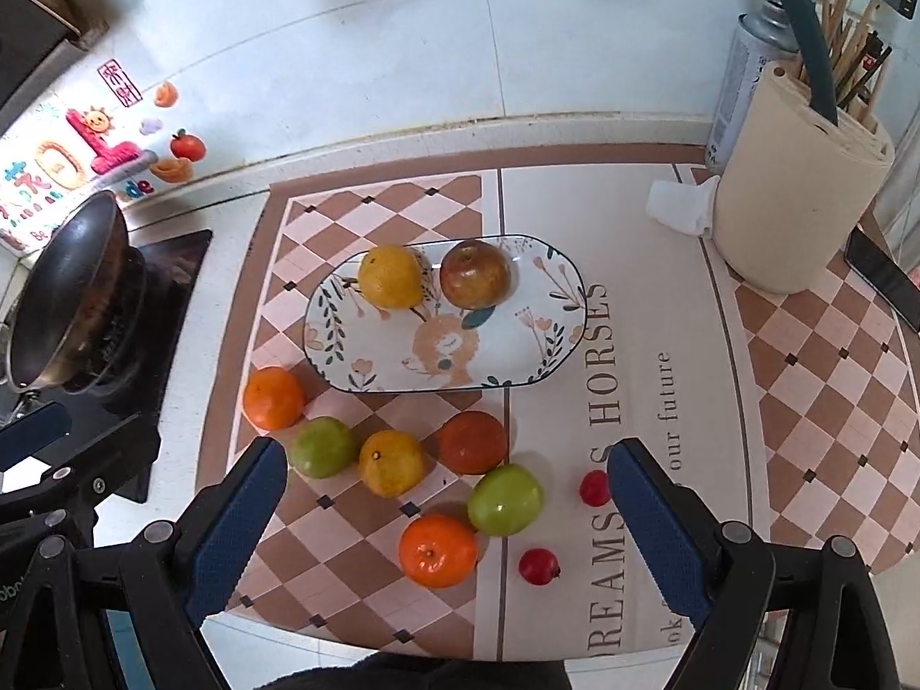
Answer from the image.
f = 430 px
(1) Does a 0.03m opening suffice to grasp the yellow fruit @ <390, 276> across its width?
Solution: no
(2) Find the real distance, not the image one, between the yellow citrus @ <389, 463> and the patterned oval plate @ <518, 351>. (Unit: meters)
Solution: about 0.150m
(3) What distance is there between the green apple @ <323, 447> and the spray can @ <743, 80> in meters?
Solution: about 0.537m
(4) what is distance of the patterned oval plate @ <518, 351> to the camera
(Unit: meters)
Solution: about 0.381m
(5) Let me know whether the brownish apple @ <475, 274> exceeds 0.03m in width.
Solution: yes
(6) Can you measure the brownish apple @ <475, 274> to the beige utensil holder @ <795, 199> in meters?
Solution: about 0.296m
